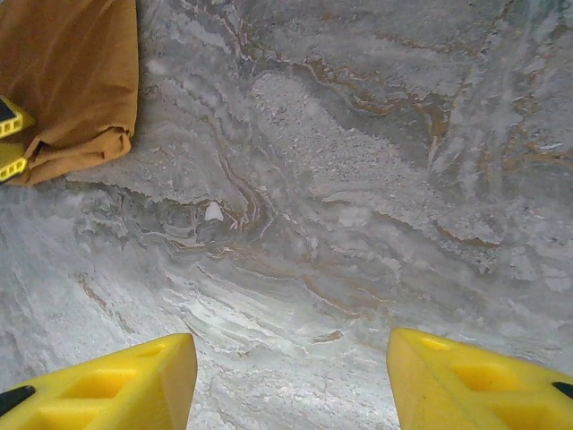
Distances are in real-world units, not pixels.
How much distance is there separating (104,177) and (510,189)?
0.40 m

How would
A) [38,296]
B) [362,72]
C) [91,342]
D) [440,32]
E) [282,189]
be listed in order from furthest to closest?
[38,296]
[91,342]
[282,189]
[362,72]
[440,32]

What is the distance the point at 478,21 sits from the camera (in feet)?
0.73

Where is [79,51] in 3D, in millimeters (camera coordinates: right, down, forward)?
(-234, -184, 388)

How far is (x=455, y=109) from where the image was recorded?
226 mm

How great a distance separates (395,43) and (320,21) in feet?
0.22

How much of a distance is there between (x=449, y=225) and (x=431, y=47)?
0.395 ft

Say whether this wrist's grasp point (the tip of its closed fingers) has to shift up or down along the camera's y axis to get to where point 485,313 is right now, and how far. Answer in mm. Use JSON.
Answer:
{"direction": "down", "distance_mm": 24}

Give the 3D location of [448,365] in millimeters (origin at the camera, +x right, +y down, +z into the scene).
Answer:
(32, 30, 70)

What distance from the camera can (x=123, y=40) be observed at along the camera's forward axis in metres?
0.36

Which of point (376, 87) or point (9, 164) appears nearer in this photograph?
point (376, 87)

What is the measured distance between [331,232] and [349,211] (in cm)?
2.1

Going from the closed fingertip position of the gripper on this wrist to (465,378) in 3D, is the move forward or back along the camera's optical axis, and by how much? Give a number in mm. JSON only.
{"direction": "back", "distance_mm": 21}

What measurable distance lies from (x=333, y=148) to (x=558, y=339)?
0.18m

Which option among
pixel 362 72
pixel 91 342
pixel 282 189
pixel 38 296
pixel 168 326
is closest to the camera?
pixel 362 72

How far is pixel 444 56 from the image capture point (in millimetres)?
231

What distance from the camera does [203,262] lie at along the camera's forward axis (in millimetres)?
322

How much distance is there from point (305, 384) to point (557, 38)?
0.919 ft

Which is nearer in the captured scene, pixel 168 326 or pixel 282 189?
pixel 282 189

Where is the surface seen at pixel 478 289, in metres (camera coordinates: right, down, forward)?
(0.118, 0.046, 0.214)

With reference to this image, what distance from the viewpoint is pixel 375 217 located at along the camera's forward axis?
0.25m

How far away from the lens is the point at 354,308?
0.25 m

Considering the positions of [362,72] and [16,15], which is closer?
[362,72]

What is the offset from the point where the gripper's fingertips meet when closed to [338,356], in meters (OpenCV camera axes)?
(0.036, 0.068, 0.161)

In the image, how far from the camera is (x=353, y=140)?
0.26 metres

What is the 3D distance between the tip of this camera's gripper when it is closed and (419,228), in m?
0.17

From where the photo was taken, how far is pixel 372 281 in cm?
24.6
